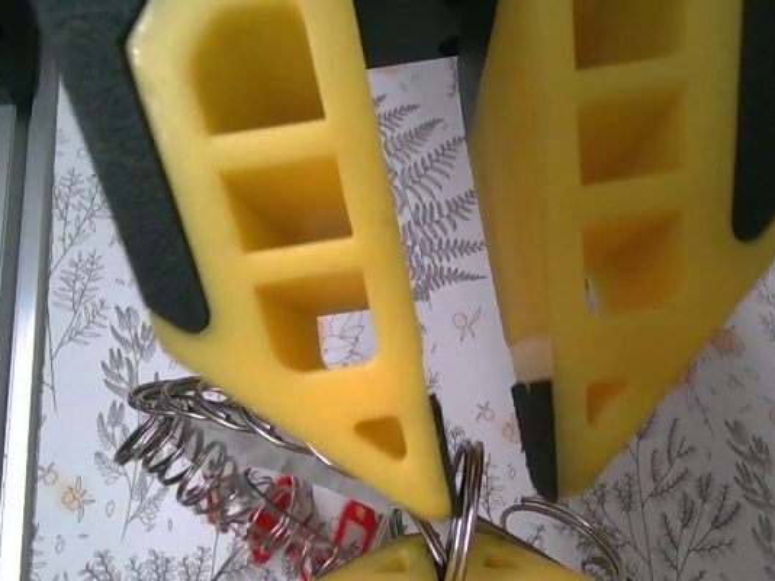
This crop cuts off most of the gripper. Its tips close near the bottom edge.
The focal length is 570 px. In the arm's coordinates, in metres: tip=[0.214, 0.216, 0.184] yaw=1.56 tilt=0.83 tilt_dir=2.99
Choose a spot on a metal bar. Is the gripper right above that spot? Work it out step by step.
Metal bar: at (18, 480)
Spot straight below the gripper: (383, 572)
Offset right in the image ~ -0.161 m
Offset up in the image ~ 0.040 m
Image right, in the arm's axes = (cos(yaw), sin(yaw)) = (cos(1.56), sin(1.56)) = (0.011, 1.000)
Image up, in the arm's axes = (-sin(yaw), cos(yaw)) = (-1.000, 0.011)
Move = offset right * image right + offset up * image up = -0.161 * (0.011, 1.000) + 0.040 * (-1.000, 0.011) = (-0.042, -0.161) m
Target = tip + move = (0.214, 0.216) + (-0.042, -0.161) = (0.172, 0.055) m
Length of the move = sqrt((-0.042)**2 + (-0.161)**2) = 0.166 m
Lined up (within 0.02 m)? 0.166 >= 0.02, so no
